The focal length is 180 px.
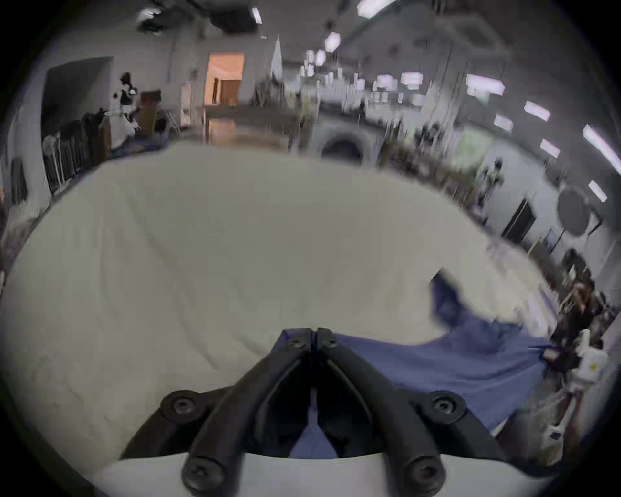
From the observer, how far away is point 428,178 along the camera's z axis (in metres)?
3.841

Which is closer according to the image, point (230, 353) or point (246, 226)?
point (230, 353)

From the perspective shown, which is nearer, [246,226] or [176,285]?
[176,285]

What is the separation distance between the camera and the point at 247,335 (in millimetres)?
203

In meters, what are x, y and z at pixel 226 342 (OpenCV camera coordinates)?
(-0.101, 0.112, 0.189)

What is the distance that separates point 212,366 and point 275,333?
0.090m

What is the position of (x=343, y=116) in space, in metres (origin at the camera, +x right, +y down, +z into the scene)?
(0.237, -0.976, 1.121)

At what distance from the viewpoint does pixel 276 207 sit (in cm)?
41.7

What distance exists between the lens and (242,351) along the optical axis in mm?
187

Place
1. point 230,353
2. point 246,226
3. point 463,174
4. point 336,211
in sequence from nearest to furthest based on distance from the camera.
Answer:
point 230,353 < point 246,226 < point 336,211 < point 463,174

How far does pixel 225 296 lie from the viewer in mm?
231

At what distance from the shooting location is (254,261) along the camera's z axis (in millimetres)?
287

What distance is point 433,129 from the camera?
3069 millimetres

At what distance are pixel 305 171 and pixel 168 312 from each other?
24.52 inches

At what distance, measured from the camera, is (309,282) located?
28.7cm

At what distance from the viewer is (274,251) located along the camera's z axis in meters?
0.314

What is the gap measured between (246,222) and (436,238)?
590mm

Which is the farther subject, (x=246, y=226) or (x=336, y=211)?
(x=336, y=211)

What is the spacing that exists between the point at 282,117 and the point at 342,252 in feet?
4.224

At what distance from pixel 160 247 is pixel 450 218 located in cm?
112.1

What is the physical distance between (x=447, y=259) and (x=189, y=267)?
635mm

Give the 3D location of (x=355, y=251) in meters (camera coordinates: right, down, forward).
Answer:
(0.092, 0.006, 0.373)

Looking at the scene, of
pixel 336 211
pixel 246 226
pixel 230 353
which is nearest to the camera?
pixel 230 353
